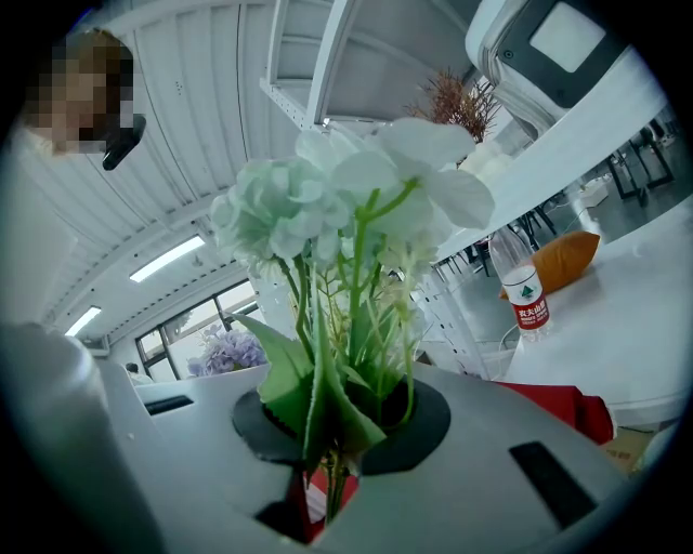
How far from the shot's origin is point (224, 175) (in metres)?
1.468

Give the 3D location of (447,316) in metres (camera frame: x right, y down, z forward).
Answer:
(0.176, 0.075, 0.259)

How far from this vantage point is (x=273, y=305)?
278.6 cm

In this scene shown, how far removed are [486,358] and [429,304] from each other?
7.06 inches

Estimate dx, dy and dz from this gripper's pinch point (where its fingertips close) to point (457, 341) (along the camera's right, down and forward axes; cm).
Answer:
(21.0, 7.2, 15.1)

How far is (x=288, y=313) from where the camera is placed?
2.797 m

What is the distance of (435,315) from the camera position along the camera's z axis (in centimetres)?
28.1

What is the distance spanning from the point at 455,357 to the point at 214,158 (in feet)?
7.577

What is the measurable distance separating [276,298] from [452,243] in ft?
9.975

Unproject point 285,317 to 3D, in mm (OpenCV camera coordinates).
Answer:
(-1112, 779, 2764)

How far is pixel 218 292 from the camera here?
2948 millimetres

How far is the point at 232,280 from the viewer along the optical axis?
308.3cm

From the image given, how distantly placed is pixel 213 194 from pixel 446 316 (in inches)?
96.07

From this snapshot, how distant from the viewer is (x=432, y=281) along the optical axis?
0.847ft

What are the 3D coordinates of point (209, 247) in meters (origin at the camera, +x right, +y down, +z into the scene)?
(-2.322, -0.450, 2.258)

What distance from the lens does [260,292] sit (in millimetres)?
2875

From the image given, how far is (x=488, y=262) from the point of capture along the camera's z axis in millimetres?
1819

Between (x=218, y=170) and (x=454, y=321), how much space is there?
91.39 inches

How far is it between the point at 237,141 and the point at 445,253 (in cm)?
209.1
